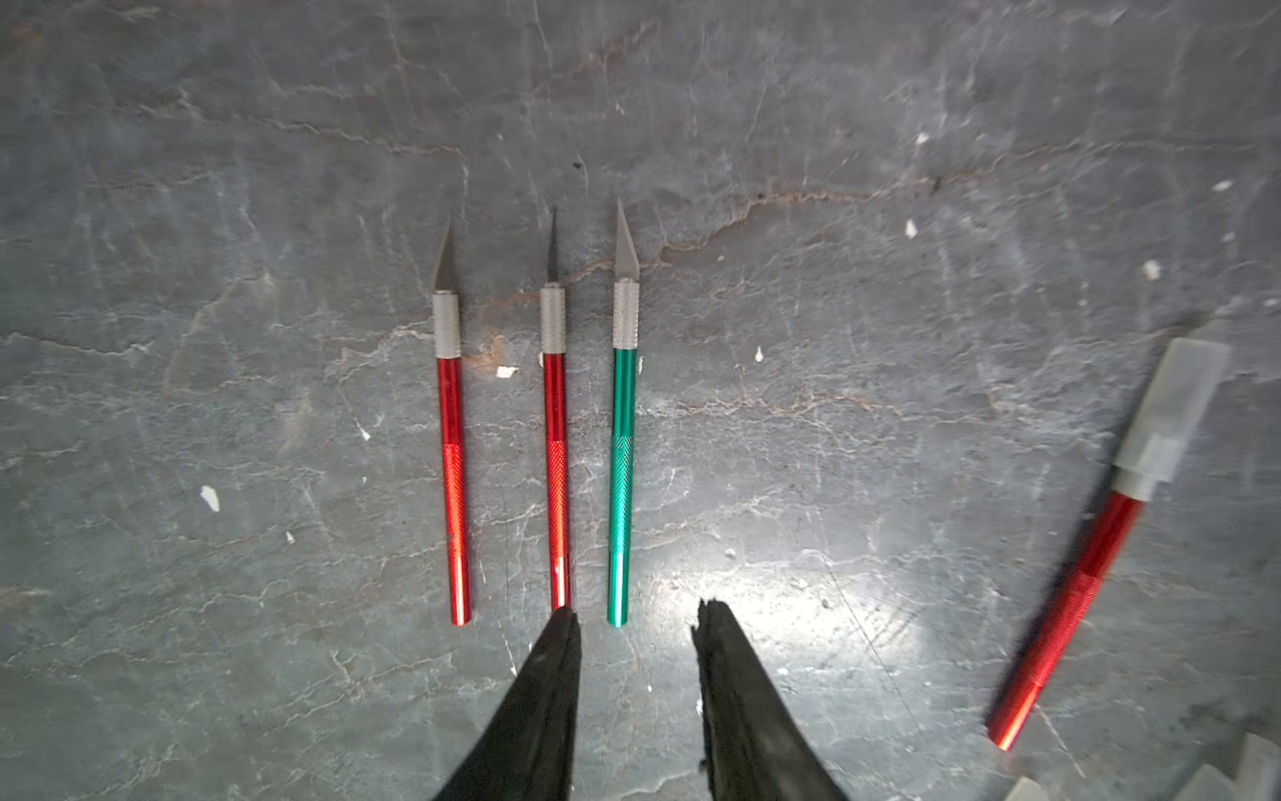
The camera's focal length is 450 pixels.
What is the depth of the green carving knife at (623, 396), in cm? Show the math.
True size ≈ 13.1 cm
Edge pixels: (619, 626), (627, 224)
Size in the image = √((627 − 619)² + (626 − 224)²) = 402 px
Distance from the camera = focal length × true size / size in the image = 450 × 13.1 / 402 = 14.7 cm
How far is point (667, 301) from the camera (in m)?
0.15
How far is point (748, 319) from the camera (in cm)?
14.6
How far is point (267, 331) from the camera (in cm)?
15.9
